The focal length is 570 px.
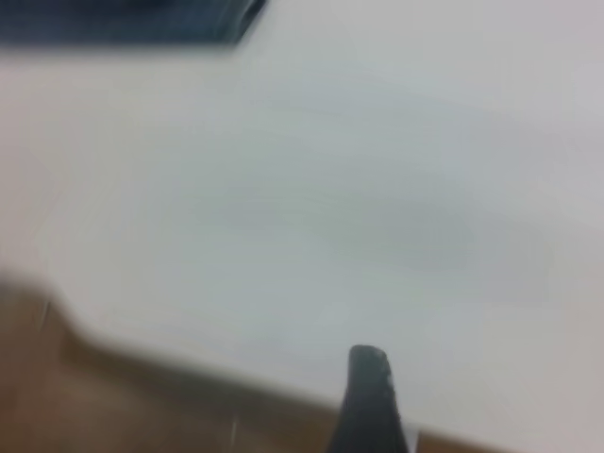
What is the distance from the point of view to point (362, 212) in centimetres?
41.6

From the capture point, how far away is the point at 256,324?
39.2 cm

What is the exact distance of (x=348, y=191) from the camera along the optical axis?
42.3 centimetres

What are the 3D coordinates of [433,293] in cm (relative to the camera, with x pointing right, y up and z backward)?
(9.3, -4.1, -39.1)

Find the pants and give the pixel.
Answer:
(123, 19)

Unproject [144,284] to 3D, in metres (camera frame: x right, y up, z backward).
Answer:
(-0.108, -0.037, -0.410)

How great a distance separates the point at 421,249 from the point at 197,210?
165 millimetres

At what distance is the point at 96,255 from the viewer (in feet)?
1.383

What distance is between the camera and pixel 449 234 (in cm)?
40.4

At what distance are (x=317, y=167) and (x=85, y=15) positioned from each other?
0.805 feet

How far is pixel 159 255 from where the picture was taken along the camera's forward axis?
1.367 feet

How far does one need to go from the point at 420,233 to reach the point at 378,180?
0.050 metres

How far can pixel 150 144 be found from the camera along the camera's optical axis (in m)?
0.449

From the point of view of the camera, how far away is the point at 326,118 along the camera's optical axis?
44.5 cm

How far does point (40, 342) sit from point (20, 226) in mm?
94
